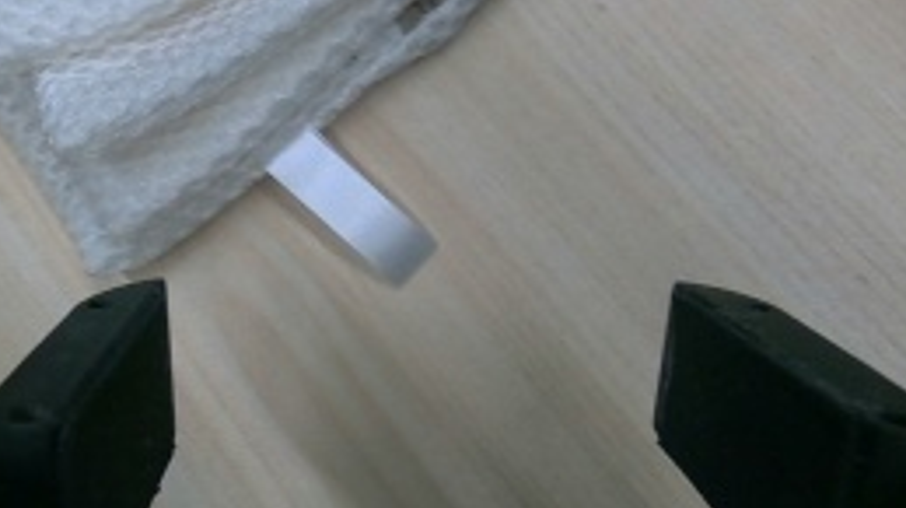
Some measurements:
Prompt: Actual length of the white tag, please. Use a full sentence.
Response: The true length of the white tag, not its pixel size, is 3.0 cm.

